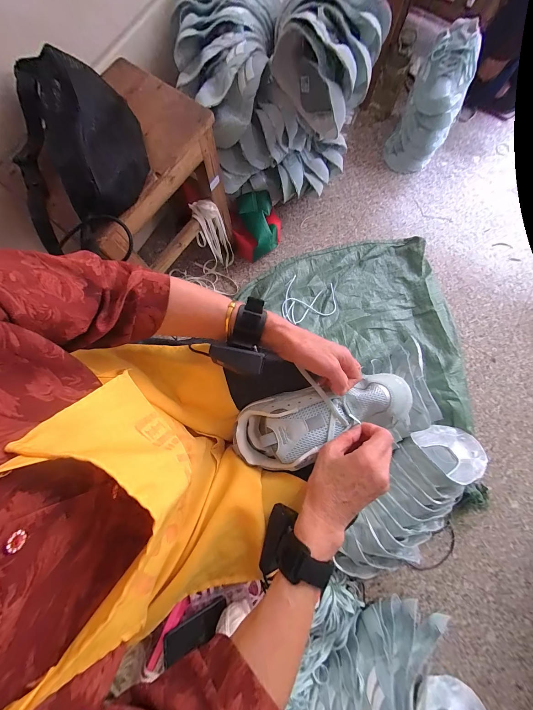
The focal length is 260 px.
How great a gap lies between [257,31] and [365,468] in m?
0.876

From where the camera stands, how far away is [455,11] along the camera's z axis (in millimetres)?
747

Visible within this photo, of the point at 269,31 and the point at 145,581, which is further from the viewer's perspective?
the point at 269,31

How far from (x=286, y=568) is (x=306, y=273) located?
77.4 cm

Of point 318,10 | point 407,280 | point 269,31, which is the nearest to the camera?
point 318,10

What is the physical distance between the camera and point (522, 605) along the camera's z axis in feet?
2.138

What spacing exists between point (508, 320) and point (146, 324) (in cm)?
100.8

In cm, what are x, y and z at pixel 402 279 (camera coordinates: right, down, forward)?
(43.4, -24.0, 82.9)

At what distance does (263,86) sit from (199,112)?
0.222 m

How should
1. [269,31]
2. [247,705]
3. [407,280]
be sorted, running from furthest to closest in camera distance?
1. [407,280]
2. [269,31]
3. [247,705]

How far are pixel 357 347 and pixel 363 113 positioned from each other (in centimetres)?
85.8

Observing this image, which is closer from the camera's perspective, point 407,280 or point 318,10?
point 318,10

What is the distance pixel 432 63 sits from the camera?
0.707 metres

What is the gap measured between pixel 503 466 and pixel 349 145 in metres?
1.157

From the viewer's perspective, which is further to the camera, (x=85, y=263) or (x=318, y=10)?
(x=318, y=10)

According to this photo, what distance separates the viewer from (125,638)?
0.211 m

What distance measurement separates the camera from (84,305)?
0.807ft

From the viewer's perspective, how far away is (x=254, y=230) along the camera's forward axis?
82.9 centimetres

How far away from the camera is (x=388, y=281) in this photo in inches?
32.97

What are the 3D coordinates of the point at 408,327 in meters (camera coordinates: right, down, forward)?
(0.442, -0.084, 0.806)

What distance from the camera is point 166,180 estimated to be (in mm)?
468

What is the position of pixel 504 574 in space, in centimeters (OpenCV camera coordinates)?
(61.4, 56.6, 67.0)

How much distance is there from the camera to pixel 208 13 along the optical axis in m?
0.560
